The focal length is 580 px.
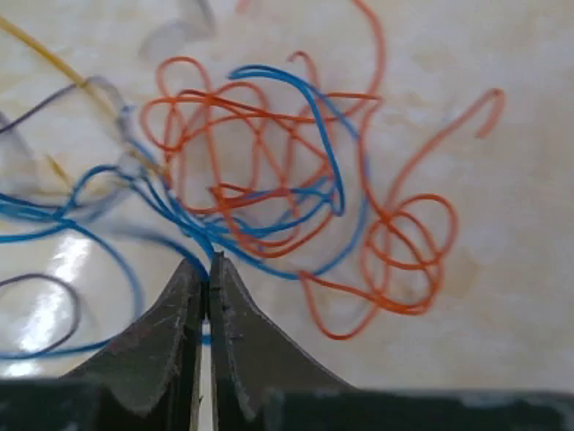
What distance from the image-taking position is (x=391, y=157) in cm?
24.6

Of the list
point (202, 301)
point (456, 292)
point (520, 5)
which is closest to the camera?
point (202, 301)

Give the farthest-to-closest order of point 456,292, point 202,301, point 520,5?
point 520,5, point 456,292, point 202,301

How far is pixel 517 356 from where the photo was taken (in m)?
0.225

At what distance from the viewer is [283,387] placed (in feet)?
0.239

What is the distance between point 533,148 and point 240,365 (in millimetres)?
197

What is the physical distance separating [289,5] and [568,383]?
0.193 metres

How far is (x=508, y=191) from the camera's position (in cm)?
23.8

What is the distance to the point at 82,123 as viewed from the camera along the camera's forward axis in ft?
0.864

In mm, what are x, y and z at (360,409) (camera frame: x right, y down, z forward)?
(4, 11, 34)

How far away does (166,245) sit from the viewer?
9.72 inches

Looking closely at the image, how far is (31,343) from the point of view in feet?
0.797

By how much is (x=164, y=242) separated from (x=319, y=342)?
0.255 ft

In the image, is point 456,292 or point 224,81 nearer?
point 456,292

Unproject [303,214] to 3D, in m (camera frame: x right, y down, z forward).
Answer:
(0.007, 0.000, 0.244)

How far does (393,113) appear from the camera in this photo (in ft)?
0.820

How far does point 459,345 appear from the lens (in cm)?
22.8

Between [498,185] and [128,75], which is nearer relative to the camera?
[498,185]

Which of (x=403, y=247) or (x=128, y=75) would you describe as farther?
(x=128, y=75)

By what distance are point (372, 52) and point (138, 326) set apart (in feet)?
0.639

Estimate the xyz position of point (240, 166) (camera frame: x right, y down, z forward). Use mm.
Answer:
(-21, -22, 251)

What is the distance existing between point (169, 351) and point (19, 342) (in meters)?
0.190

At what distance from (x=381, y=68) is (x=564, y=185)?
0.286ft
